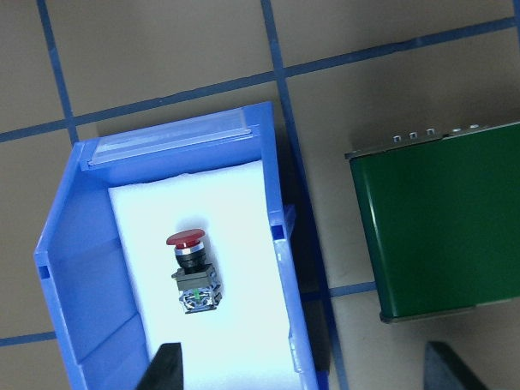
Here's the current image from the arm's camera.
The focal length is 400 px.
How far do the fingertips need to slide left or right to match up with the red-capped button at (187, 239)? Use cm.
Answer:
9.8 cm to the left
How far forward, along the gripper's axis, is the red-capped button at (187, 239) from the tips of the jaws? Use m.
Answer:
0.215 m
